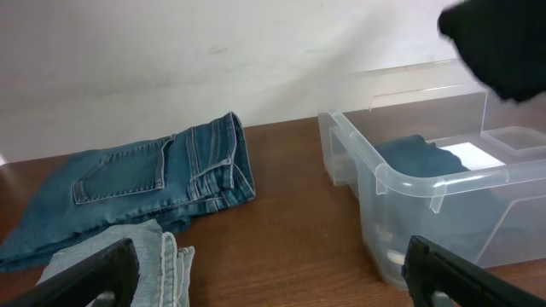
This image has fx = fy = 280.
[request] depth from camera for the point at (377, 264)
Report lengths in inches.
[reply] 10.9 inches, roughly.
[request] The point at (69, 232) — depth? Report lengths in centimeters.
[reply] 34.5 centimeters or so.
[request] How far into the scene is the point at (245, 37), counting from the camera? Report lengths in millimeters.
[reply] 566 millimeters.
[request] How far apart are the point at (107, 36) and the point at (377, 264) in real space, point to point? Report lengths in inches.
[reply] approx 23.9 inches
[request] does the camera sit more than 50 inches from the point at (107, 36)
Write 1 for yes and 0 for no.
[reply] 0
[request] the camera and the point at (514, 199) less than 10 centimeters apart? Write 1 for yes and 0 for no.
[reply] 0
